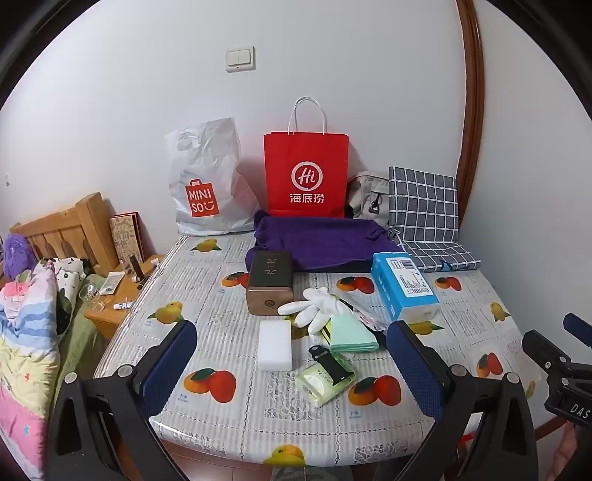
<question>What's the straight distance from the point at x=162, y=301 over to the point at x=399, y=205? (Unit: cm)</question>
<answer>~63.5 cm</answer>
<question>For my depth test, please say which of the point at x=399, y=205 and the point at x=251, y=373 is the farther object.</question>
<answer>the point at x=399, y=205</answer>
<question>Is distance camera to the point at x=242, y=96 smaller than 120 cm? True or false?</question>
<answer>True.</answer>
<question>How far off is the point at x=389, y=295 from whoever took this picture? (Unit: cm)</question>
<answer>That's 39.8 cm.</answer>
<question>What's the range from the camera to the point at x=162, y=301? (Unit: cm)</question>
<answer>About 42.1 cm from the camera.</answer>
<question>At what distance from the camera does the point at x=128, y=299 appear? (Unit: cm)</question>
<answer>Roughly 64.3 cm.</answer>
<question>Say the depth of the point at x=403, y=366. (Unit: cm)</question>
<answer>It's about 8.7 cm away.</answer>
